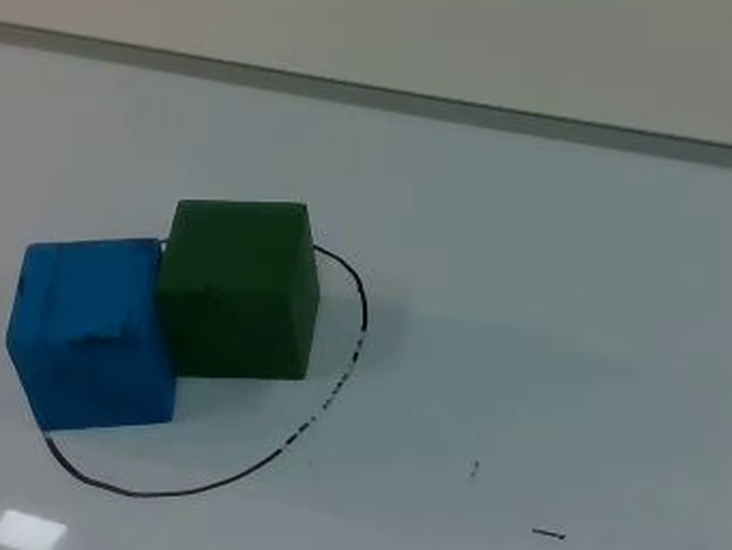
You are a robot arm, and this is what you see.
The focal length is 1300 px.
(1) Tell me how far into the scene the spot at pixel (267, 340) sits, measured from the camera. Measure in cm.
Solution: 48.6 centimetres
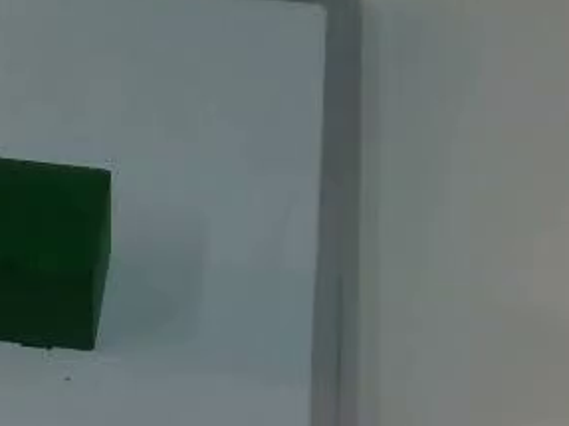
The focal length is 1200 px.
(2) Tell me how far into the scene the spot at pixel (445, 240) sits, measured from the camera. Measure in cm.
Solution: 49.5 centimetres
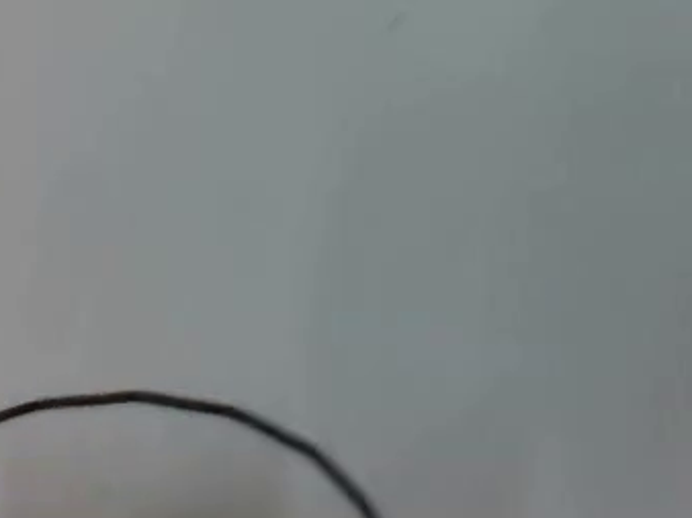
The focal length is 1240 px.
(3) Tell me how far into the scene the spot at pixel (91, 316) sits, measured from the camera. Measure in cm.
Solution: 22.3 centimetres
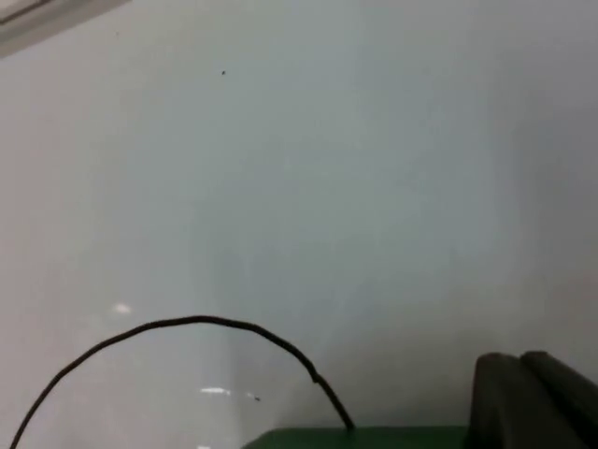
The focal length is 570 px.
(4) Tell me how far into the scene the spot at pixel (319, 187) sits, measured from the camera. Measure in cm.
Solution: 15.4 centimetres
